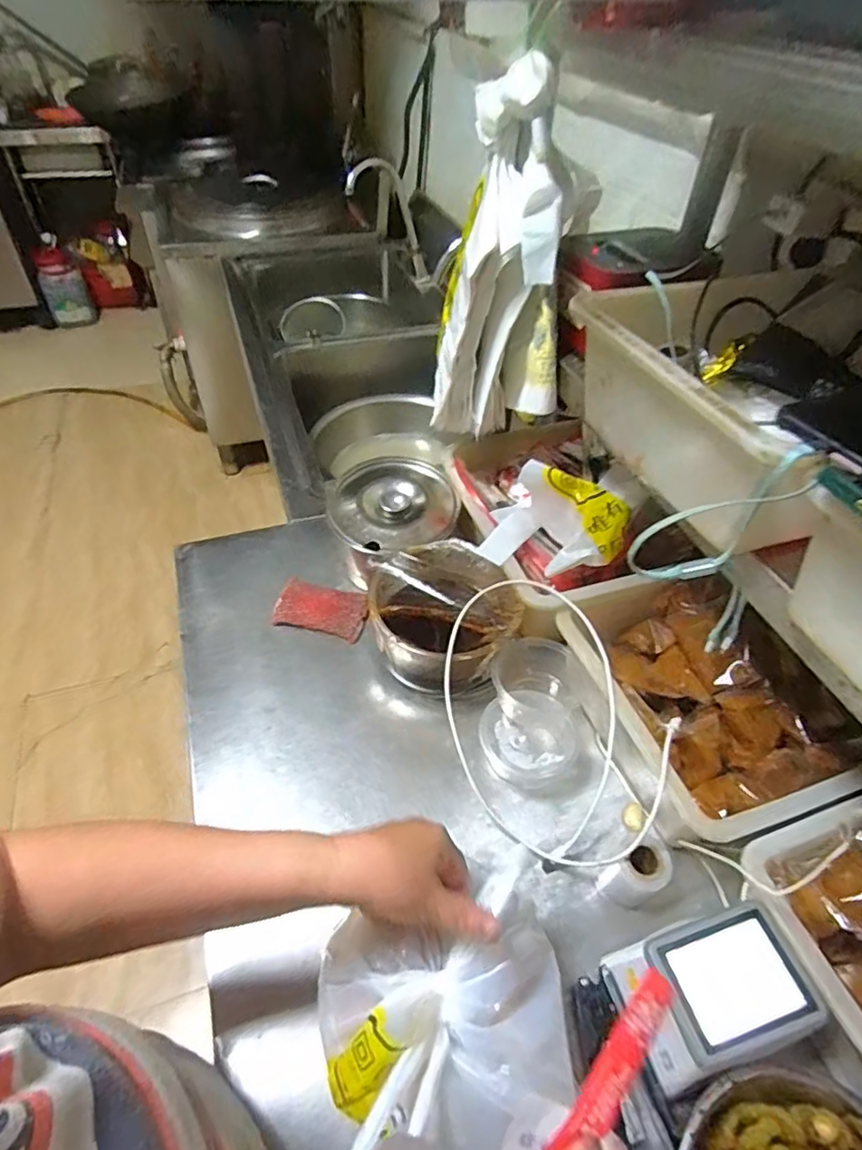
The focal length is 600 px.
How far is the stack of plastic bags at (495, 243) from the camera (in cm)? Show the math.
Edge pixels: (521, 54), (492, 432)
True size ≈ 43.4 cm
Size in the image = √((521 - 492)² + (432 - 54)²) = 379 px
Depth = focal length × true size / size in the image = 600 × 43.4 / 379 = 68.7 cm
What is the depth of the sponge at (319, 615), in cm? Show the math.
Edge pixels: (277, 599), (366, 620)
True size ≈ 12.2 cm
Size in the image = √((366 - 277)² + (620 - 599)²) = 91 px
Depth = focal length × true size / size in the image = 600 × 12.2 / 91 = 80.4 cm
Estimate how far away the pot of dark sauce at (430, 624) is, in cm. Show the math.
Edge pixels: (369, 617), (524, 617)
True size ≈ 18.7 cm
Size in the image = 524 - 369 = 155 px
Depth = focal length × true size / size in the image = 600 × 18.7 / 155 = 72.4 cm
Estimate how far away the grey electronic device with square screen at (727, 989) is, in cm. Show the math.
Edge pixels: (651, 1061), (810, 983)
True size ≈ 13.9 cm
Size in the image = √((810 - 651)² + (1061 - 983)²) = 177 px
Depth = focal length × true size / size in the image = 600 × 13.9 / 177 = 47.1 cm
